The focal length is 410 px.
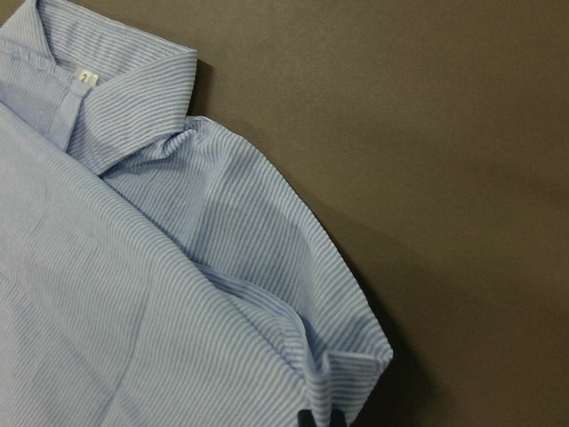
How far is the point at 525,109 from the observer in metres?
0.172

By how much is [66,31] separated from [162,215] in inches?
5.90

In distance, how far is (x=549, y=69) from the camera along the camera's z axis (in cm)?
16.9

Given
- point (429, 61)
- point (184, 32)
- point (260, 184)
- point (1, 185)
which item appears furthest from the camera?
point (1, 185)

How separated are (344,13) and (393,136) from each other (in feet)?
0.229

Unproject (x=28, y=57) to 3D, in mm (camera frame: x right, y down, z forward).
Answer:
(-179, -108, 285)

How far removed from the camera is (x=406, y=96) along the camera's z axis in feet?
0.633

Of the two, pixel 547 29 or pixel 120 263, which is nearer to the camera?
pixel 547 29

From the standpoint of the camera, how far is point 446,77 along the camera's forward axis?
0.186 meters

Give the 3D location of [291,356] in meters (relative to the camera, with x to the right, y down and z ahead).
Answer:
(0.002, 0.059, 0.168)

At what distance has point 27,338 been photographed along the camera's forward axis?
25.4 centimetres

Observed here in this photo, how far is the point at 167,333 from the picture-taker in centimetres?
20.2

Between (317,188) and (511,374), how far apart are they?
0.384 feet

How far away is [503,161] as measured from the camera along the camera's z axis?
0.571 ft

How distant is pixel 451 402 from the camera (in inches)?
6.96

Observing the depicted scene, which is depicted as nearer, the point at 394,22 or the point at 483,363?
the point at 483,363

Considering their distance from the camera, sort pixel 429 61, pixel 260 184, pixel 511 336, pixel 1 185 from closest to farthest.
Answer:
pixel 511 336 → pixel 429 61 → pixel 260 184 → pixel 1 185

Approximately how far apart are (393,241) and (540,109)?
0.268 feet

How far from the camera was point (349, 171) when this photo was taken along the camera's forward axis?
20.2 centimetres

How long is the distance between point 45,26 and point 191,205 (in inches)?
7.04

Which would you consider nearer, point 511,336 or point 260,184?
point 511,336

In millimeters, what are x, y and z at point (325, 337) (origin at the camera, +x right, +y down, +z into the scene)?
(17, 52, 169)

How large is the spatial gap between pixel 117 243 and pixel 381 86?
0.161 metres
